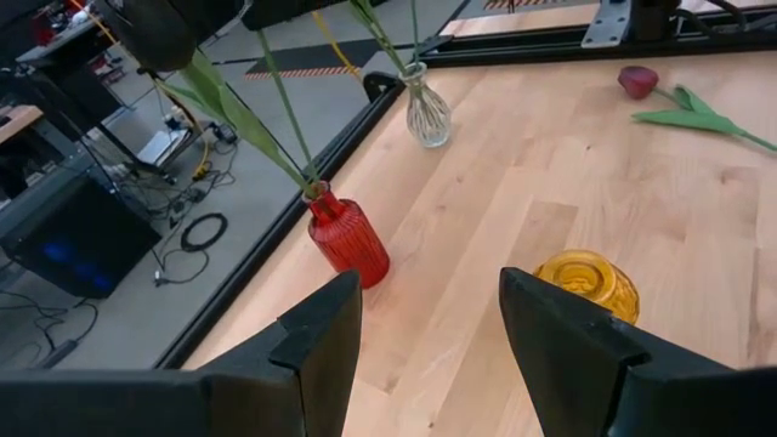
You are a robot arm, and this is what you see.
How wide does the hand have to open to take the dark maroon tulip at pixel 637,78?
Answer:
4.4 centimeters.
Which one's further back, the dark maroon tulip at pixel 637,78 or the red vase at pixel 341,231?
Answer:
The dark maroon tulip.
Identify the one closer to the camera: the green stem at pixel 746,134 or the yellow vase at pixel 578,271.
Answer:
The yellow vase.
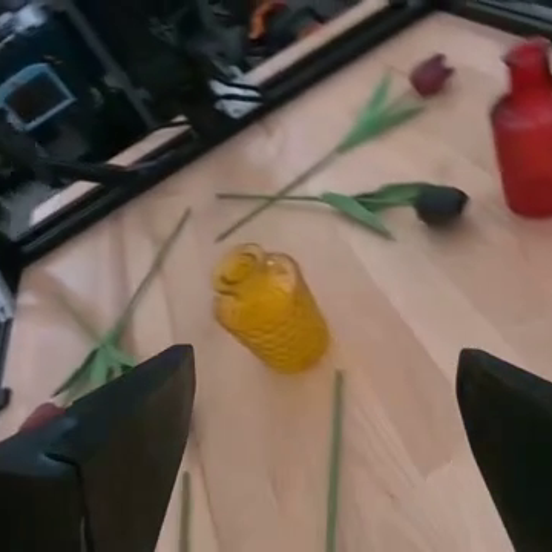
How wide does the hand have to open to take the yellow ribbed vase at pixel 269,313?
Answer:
6.6 centimeters.
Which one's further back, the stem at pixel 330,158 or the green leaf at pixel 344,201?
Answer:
The stem.
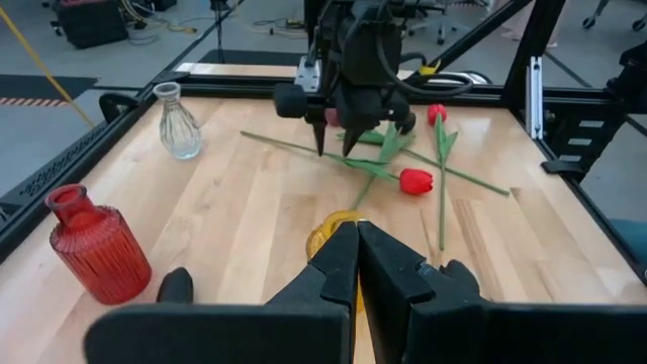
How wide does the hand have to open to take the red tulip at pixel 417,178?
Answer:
4.4 centimeters.
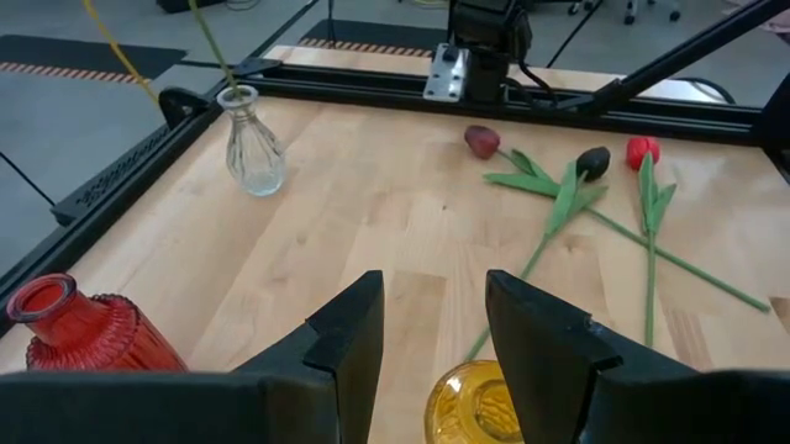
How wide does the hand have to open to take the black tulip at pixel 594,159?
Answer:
3.3 centimeters.
